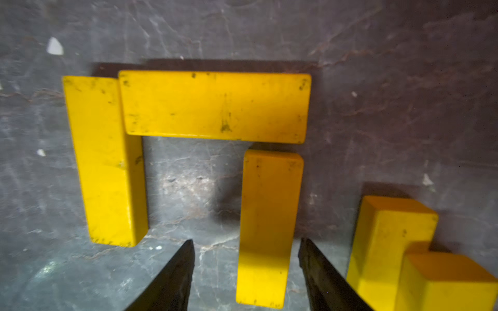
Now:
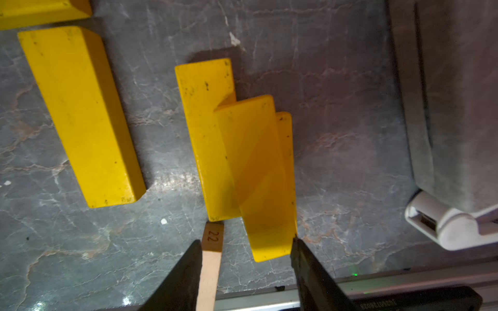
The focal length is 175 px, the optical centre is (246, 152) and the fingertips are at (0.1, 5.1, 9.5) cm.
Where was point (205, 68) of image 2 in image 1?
[409, 218]
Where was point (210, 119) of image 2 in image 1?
[394, 260]
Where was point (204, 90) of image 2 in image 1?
[400, 236]
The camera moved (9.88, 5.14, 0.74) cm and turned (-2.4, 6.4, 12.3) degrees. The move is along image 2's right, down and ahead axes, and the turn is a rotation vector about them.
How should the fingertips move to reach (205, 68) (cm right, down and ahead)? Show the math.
In image 1: (409, 218)
Lens distortion: small
Corrected for the turn = (409, 218) rotated by (2.4, -6.4, -12.3) degrees = (383, 174)
Shift in x = 383 - 205 = 178 px
Pixels from centre = 383 - 246 = 137 px
Depth = (focal length · move right - pixels from centre · move ahead) / shift = (175 · 9.88 - 137 · 0.74) / 178 = (1729 - 101.38) / 178 = 1627.62 / 178 = 9.1 cm
Right of the camera ≈ -2.2 cm
Down from the camera ≈ -4.1 cm
Offset = (right, down, depth) - fingertips = (-2.2, -4.1, 9.1) - (0.1, 5.1, 9.5) = (-2.3, -9.2, -0.4) cm
Is that point where the fingertips would close? no
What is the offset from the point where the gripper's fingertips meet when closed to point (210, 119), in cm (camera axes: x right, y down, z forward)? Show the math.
In image 1: (394, 260)
Lens distortion: small
Corrected for the turn = (394, 260) rotated by (2.4, -6.4, -12.3) degrees = (377, 213)
Shift in x = 377 - 210 = 167 px
Pixels from centre = 377 - 246 = 131 px
Depth = (focal length · move right - pixels from centre · move ahead) / shift = (175 · 9.88 - 131 · 0.74) / 167 = (1729 - 96.94) / 167 = 1632.06 / 167 = 9.8 cm
Right of the camera = (x - centre x) · depth / focal length = (210 - 246) · 9.8 / 175 = -2.0 cm
Down from the camera = (y - centre y) · depth / focal length = (119 - 152) · 9.8 / 175 = -1.8 cm
Offset = (right, down, depth) - fingertips = (-2.0, -1.8, 9.8) - (0.1, 5.1, 9.5) = (-2.1, -6.9, 0.3) cm
Is that point where the fingertips would close? no
